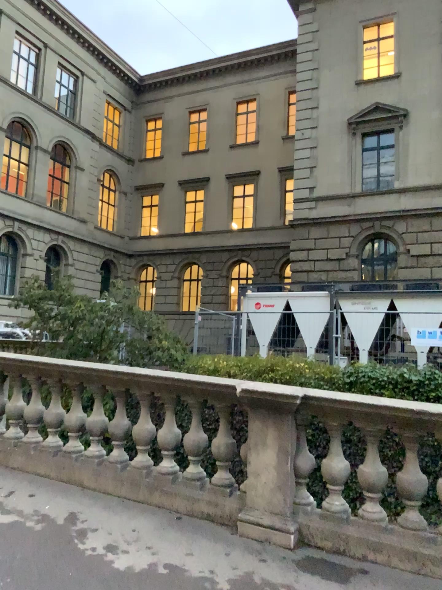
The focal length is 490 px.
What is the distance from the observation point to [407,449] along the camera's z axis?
10.7 ft

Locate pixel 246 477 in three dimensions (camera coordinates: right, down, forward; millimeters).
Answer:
(194, 1390, 3625)

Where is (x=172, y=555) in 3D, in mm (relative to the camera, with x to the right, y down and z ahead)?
(-304, 1706, 3141)

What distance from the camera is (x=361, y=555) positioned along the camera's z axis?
325cm

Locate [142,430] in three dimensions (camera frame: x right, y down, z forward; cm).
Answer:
(-66, 121, 417)

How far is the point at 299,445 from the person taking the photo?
3590 millimetres

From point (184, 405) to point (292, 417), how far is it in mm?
971

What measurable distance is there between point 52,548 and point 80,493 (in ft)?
3.14

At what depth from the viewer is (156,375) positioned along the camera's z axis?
4.12 meters

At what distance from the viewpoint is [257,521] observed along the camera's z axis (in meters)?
3.48

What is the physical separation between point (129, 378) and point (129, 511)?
1.05m

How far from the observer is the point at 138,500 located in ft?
13.0

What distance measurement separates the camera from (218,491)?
150 inches

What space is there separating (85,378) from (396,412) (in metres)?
2.68

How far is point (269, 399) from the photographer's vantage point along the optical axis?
3.57 metres

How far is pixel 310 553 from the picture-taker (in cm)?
330
